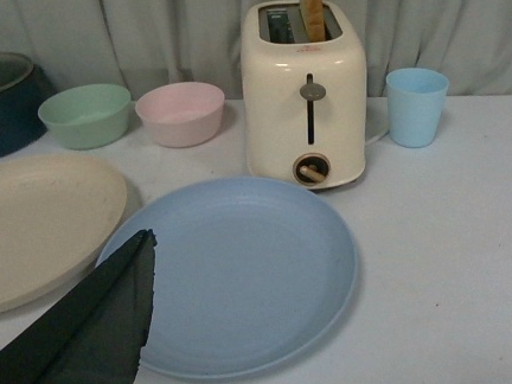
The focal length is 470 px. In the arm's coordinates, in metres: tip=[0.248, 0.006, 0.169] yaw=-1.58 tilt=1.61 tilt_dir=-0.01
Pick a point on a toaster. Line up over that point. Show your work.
Toaster: at (304, 85)
Where the gripper would land: below the picture
Offset right in the picture ≈ 0.001 m
Offset up in the picture ≈ 0.333 m
Picture right, in the arm's axes = (cos(yaw), sin(yaw)) = (cos(-1.58), sin(-1.58)) = (-0.009, -1.000)
Picture up, in the arm's axes = (-sin(yaw), cos(yaw)) = (1.000, -0.009)
Move = offset right × picture right + offset up × picture up = 0.001 × (-0.009, -1.000) + 0.333 × (1.000, -0.009) = (0.333, -0.004) m
Target = tip + move = (0.248, 0.006) + (0.333, -0.004) = (0.581, 0.002) m
Length of the move = √(0.333² + (-0.004)²) = 0.333 m
Lined up already (within 0.02 m)? 0.333 ≥ 0.02, so no
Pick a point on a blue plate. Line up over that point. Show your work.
Blue plate: at (256, 257)
Where the gripper would land: below the picture
Offset right in the picture ≈ -0.047 m
Offset up in the picture ≈ 0.254 m
Picture right, in the arm's axes = (cos(yaw), sin(yaw)) = (cos(-1.58), sin(-1.58)) = (-0.009, -1.000)
Picture up, in the arm's axes = (-sin(yaw), cos(yaw)) = (1.000, -0.009)
Move = offset right × picture right + offset up × picture up = -0.047 × (-0.009, -1.000) + 0.254 × (1.000, -0.009) = (0.254, 0.045) m
Target = tip + move = (0.248, 0.006) + (0.254, 0.045) = (0.502, 0.051) m
Length of the move = √(0.254² + 0.045²) = 0.258 m
Lined up already (within 0.02 m)? 0.258 ≥ 0.02, so no
